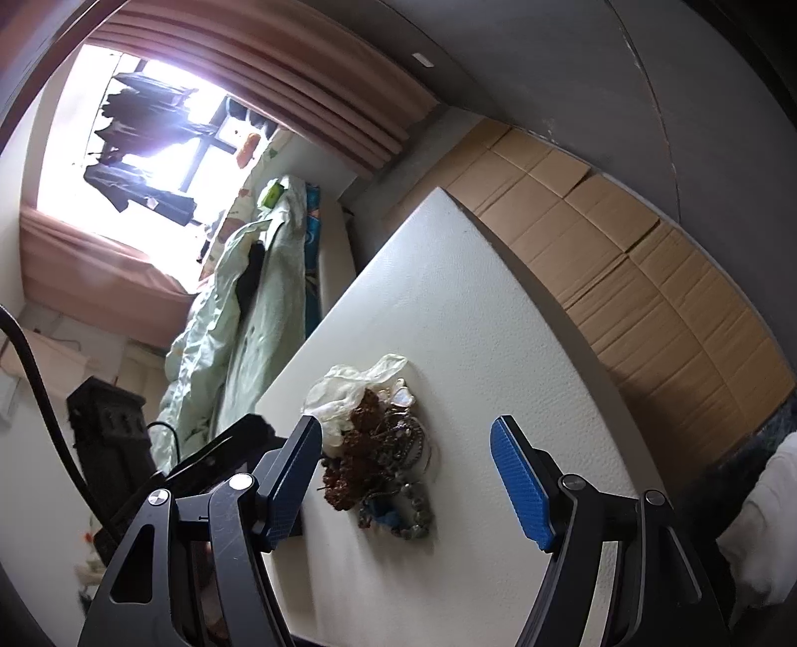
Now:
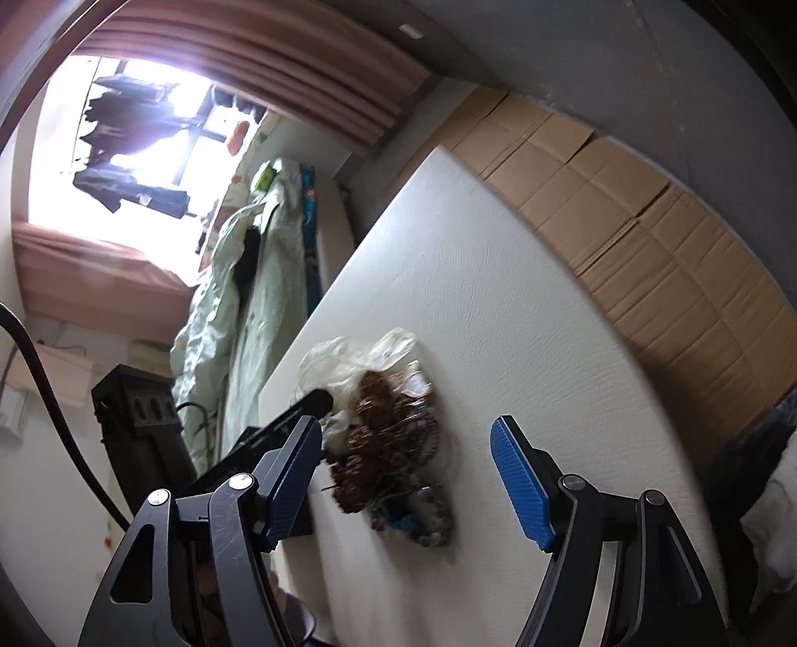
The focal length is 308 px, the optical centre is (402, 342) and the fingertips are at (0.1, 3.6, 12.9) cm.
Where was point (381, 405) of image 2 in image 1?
[371, 411]
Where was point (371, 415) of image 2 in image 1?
[362, 419]
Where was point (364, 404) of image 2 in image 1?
[357, 410]
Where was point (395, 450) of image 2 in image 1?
[383, 452]
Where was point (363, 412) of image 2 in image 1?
[355, 417]
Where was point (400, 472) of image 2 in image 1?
[387, 471]
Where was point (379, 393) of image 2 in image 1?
[369, 402]
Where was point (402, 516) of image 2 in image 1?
[386, 512]
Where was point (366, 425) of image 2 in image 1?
[358, 428]
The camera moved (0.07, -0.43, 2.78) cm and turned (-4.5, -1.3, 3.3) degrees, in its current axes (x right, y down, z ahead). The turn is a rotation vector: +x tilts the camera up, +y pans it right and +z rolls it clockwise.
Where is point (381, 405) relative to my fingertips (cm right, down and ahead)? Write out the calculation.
Match in image 1: (371, 411)
Lens distortion: too large to triangulate
Estimated depth ≈ 16.7 cm
Right of the camera = (x − centre x) × depth / focal length = (381 − 402) × 16.7 / 308 = -1.1 cm
Down from the camera = (y − centre y) × depth / focal length = (405 − 342) × 16.7 / 308 = 3.4 cm
From the fingertips = (right, down, depth) − fingertips = (-1.1, 3.4, 16.7) − (0.1, 3.6, 12.9) = (-1.2, -0.2, 3.8) cm
Between the fingers? no
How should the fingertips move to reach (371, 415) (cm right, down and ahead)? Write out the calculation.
Match in image 1: (362, 419)
Lens distortion: too large to triangulate
Estimated depth ≈ 16.3 cm
Right of the camera = (x − centre x) × depth / focal length = (371 − 402) × 16.3 / 308 = -1.6 cm
Down from the camera = (y − centre y) × depth / focal length = (415 − 342) × 16.3 / 308 = 3.9 cm
From the fingertips = (right, down, depth) − fingertips = (-1.6, 3.9, 16.3) − (0.1, 3.6, 12.9) = (-1.7, 0.3, 3.4) cm
Between the fingers? no
